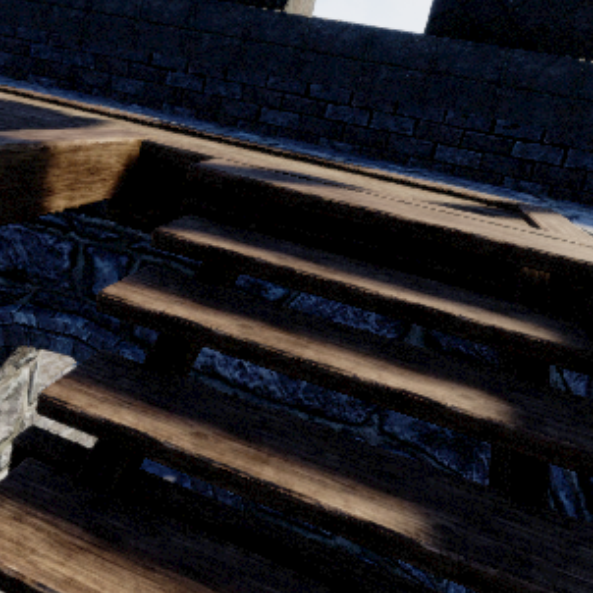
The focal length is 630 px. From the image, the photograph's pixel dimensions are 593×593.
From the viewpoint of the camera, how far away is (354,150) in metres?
5.44

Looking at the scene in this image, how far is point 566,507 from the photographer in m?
2.79

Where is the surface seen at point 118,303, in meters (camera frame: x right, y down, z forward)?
(-0.51, 0.02, 1.73)

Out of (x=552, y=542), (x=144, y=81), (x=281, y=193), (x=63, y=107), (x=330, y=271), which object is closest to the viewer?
(x=552, y=542)

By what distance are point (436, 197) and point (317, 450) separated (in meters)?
2.24

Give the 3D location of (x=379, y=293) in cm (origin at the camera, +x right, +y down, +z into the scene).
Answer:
(23, -2, 189)

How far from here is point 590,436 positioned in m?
1.68

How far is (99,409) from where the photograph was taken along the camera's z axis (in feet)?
4.99

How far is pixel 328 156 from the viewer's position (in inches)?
182

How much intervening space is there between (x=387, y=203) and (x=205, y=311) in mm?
868

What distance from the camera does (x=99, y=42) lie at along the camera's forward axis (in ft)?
18.2

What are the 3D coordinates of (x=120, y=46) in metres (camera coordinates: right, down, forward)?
(-1.64, -2.35, 5.53)

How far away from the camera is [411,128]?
531 centimetres

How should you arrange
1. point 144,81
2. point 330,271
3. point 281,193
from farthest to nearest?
point 144,81, point 281,193, point 330,271

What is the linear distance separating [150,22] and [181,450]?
4993 mm

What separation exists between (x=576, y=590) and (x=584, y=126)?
174 inches

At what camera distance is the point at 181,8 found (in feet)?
17.5

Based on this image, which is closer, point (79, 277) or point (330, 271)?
point (330, 271)

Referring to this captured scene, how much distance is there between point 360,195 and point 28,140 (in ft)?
3.92

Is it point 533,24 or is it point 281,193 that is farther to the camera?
point 533,24

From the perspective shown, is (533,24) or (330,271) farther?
(533,24)

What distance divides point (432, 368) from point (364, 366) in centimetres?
23

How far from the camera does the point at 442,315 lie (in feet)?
6.14
